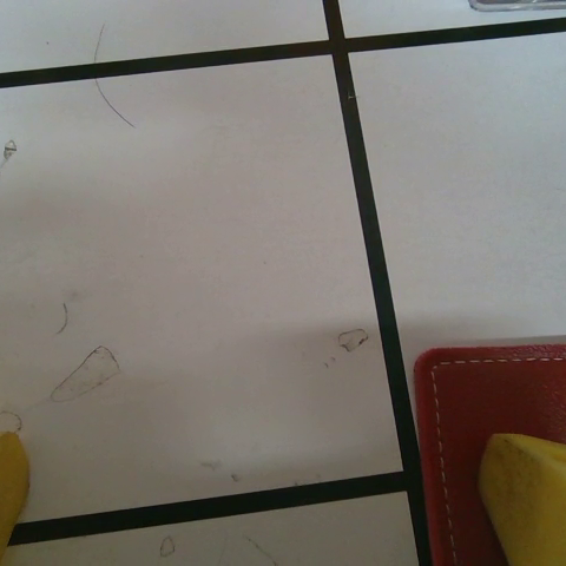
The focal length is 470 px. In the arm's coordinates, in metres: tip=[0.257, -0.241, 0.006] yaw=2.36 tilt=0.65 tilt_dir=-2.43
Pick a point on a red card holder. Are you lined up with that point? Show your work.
Red card holder: pixel (560, 394)
Spot straight below the gripper: (253, 453)
Offset right in the image ≈ 0.063 m
Offset up in the image ≈ 0.012 m
Image right, in the arm's axes = (cos(yaw), sin(yaw)) = (cos(2.36), sin(2.36)) = (-0.710, 0.704)
Image up, in the arm's axes = (-sin(yaw), cos(yaw)) = (-0.704, -0.710)
Move = offset right × image right + offset up × image up = 0.063 × (-0.710, 0.704) + 0.012 × (-0.704, -0.710) = (-0.053, 0.036) m
Goal = tip + move = (0.257, -0.241) + (-0.053, 0.036) = (0.204, -0.205) m
Length of the move = √((-0.053)² + 0.036²) = 0.064 m
Lined up (within 0.02 m)? 0.064 ≥ 0.02, so no
